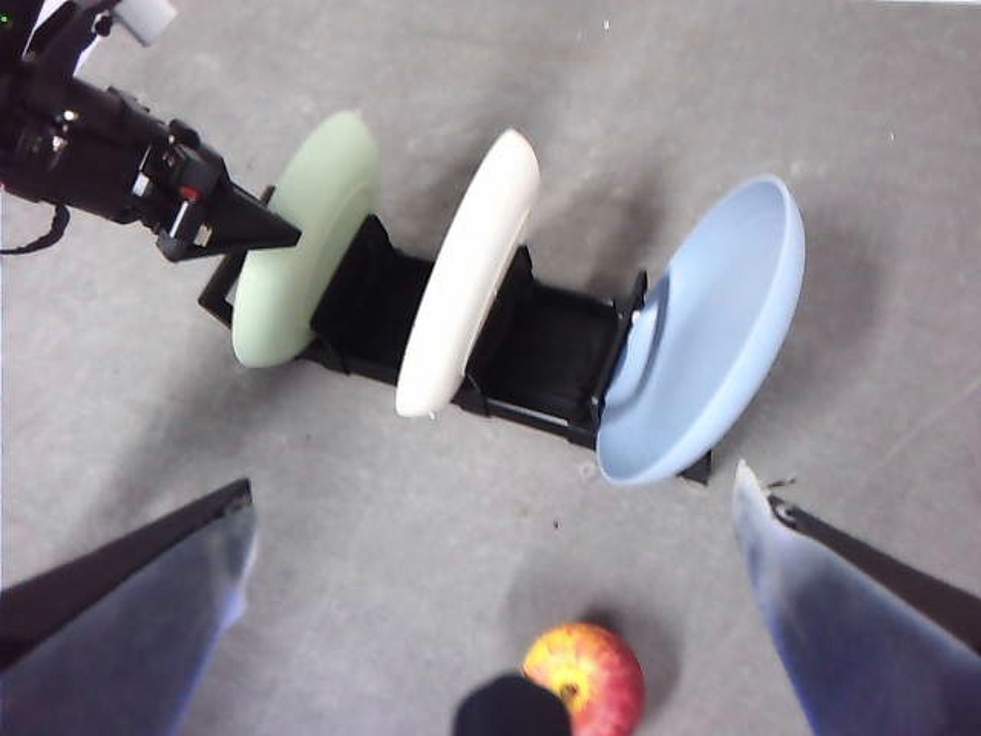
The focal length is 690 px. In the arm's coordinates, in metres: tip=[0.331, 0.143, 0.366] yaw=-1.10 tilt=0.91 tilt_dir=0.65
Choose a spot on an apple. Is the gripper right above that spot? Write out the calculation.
Apple: pixel (586, 675)
Where the gripper would land: (609, 667)
Error right in the image ≈ -0.012 m
Error up in the image ≈ -0.004 m
Image right, in the arm's axes = (cos(yaw), sin(yaw)) = (cos(-1.10), sin(-1.10)) = (0.454, -0.891)
Image up, in the arm's axes = (-sin(yaw), cos(yaw)) = (0.891, 0.454)
Move = error right × image right + error up × image up = -0.012 × (0.454, -0.891) + (-0.004) × (0.891, 0.454) = (-0.009, 0.009) m
Goal = tip + move = (0.331, 0.143) + (-0.009, 0.009) = (0.322, 0.152) m
Length of the move = √((-0.009)² + 0.009²) = 0.013 m
Lined up (within 0.02 m)? 0.013 < 0.02, so yes
